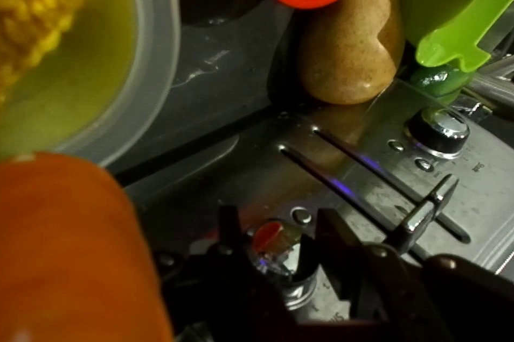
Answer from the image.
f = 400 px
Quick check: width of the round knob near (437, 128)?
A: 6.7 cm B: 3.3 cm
B: 3.3 cm
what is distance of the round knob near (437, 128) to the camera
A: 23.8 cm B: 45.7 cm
A: 23.8 cm
